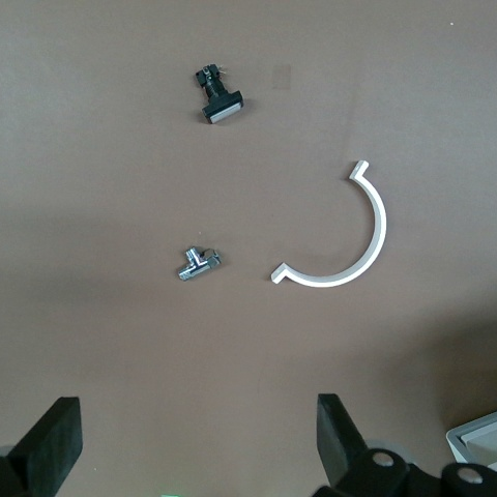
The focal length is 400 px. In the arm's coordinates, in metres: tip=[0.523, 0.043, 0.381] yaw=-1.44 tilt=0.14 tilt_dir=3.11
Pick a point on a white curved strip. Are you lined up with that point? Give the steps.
White curved strip: pixel (284, 271)
Where the gripper would land: (225, 235)
Offset right in the picture ≈ 0.078 m
Offset up in the picture ≈ -0.047 m
Picture right, in the arm's axes = (cos(yaw), sin(yaw)) = (cos(-1.44), sin(-1.44)) = (0.130, -0.991)
Picture up, in the arm's axes = (-sin(yaw), cos(yaw)) = (0.991, 0.130)
Move = offset right * picture right + offset up * picture up = 0.078 * (0.130, -0.991) + (-0.047) * (0.991, 0.130) = (-0.036, -0.083) m
New position = tip + move = (0.523, 0.043) + (-0.036, -0.083) = (0.487, -0.040) m
Distance to move = sqrt((-0.036)^2 + (-0.083)^2) = 0.090 m
Lined up (within 0.02 m)? 0.090 >= 0.02, so no
